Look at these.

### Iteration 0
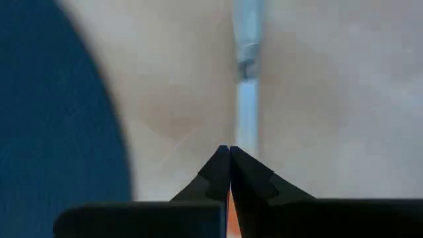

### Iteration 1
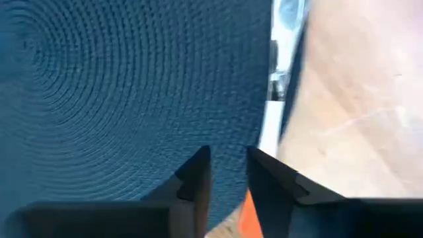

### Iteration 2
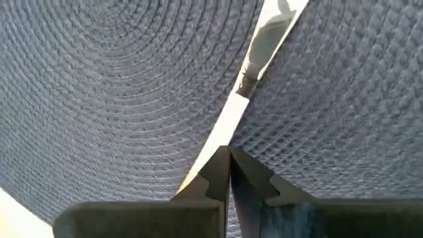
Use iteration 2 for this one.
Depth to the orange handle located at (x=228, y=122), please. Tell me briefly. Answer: Roughly 11.1 cm.
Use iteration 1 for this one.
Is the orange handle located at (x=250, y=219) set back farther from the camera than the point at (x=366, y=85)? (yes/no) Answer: Yes.
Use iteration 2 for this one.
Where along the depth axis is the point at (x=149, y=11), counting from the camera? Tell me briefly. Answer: 10.5 cm.
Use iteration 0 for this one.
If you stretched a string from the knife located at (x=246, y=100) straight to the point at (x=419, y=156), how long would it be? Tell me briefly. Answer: roughly 9.9 cm
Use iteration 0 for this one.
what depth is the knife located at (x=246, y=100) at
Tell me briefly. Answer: The camera is 11.9 cm from the knife located at (x=246, y=100).
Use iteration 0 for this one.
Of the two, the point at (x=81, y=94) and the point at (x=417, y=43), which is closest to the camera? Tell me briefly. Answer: Closer: the point at (x=417, y=43)
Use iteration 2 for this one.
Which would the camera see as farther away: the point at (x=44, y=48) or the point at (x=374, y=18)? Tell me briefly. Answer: The point at (x=44, y=48) sits farther back.
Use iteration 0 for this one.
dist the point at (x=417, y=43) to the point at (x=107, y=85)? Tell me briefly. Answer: About 16.4 cm apart.
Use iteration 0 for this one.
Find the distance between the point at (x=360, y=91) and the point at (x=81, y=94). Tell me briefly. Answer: Best guess: 15.9 cm.
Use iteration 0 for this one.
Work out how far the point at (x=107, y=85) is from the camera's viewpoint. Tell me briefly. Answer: Somewhere near 12.7 cm.
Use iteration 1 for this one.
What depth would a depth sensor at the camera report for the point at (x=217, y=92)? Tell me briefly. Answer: The depth is 13.8 cm.
